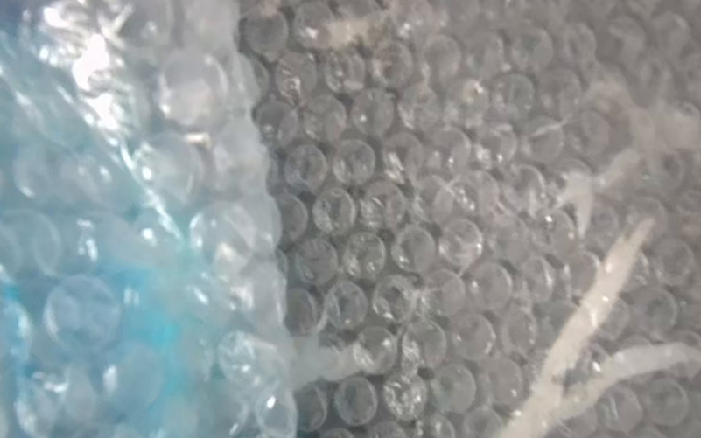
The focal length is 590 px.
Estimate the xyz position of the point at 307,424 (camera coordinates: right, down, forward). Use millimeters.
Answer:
(-10, 42, 126)

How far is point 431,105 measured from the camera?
0.133 metres

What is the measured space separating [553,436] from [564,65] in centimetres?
7.8

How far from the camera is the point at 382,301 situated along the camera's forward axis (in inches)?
5.09

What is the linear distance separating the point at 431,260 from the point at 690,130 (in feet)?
0.216

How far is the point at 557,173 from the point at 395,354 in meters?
0.053

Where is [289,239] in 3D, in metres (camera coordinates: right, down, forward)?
(-0.014, 0.005, 0.128)

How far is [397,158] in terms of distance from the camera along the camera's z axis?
5.17 inches

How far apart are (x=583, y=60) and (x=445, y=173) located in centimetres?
4.0

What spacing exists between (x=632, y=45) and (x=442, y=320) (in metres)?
0.073

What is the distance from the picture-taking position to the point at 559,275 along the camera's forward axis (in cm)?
13.4

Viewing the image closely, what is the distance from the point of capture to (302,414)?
126 millimetres

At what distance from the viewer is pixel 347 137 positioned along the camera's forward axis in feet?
0.427

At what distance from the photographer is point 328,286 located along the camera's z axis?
0.420 feet

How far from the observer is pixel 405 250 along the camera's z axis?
0.130m

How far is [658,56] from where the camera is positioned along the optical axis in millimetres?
140

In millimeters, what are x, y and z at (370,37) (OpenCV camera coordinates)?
(4, -37, 132)

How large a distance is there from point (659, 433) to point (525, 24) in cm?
9.1
